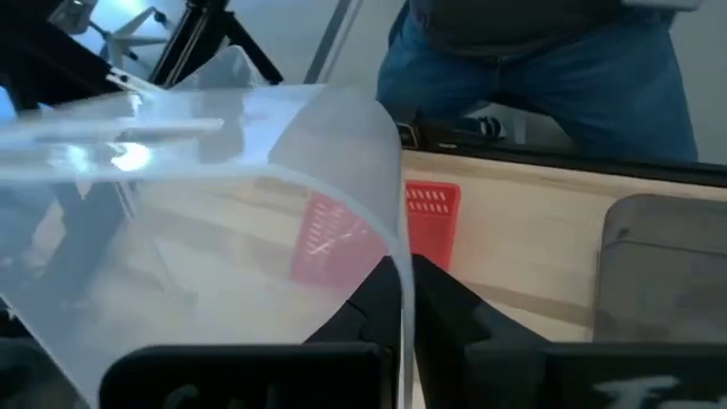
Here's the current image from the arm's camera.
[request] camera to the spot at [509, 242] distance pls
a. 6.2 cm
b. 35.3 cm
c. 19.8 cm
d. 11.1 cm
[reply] b
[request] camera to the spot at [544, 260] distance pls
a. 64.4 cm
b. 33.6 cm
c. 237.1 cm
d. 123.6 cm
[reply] b
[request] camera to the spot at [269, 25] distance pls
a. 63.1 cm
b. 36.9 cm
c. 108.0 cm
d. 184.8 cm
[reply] d
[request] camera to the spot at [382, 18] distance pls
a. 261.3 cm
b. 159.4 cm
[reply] b
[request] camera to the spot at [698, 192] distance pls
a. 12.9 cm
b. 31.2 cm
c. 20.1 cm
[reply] b
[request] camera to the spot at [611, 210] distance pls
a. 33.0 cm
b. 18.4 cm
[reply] a
